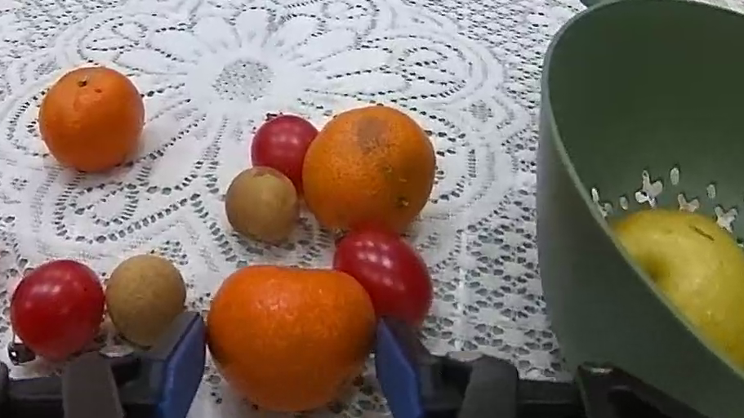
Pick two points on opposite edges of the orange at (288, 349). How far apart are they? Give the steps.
True size ~ 3.6 cm
Edges: (284, 410), (294, 268)
Size in pixels = sqrt((294 - 284)**2 + (410 - 268)**2) = 142 px
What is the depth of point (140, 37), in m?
0.330
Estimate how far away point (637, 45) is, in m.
0.202
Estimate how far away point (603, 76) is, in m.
0.197
